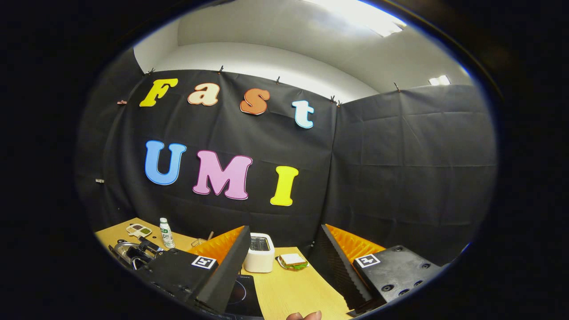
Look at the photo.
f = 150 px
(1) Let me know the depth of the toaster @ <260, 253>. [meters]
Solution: ~0.440 meters
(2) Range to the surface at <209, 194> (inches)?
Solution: ~31.4 inches
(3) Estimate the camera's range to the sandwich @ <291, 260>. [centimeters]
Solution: ~52.5 centimeters
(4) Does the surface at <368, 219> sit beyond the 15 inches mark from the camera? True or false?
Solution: True
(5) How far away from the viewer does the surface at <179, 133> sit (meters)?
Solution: ~0.758 meters
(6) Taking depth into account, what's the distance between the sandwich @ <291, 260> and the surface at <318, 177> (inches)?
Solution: ~28.1 inches
